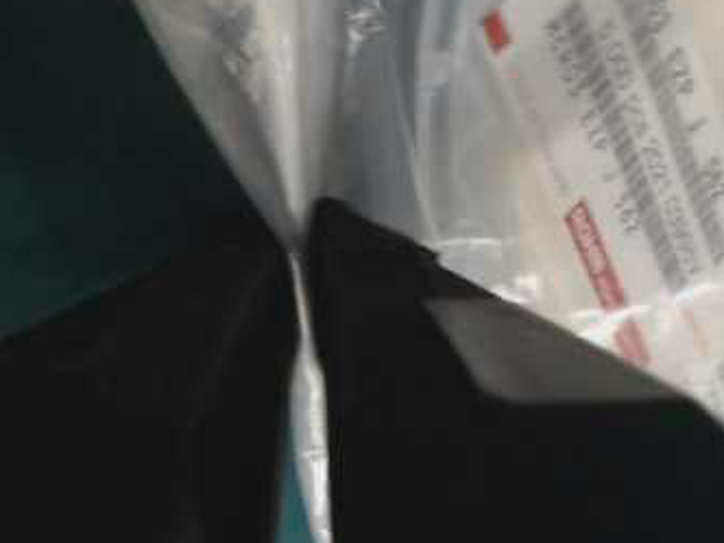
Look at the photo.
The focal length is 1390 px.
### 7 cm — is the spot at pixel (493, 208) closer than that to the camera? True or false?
False

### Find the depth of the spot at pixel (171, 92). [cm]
Roughly 15.3 cm

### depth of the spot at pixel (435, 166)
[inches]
Roughly 6.7 in

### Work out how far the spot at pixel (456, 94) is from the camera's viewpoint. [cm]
Roughly 17.0 cm

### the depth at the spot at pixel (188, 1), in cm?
Roughly 15.1 cm

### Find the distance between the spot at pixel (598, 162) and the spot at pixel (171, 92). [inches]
Roughly 2.4 in

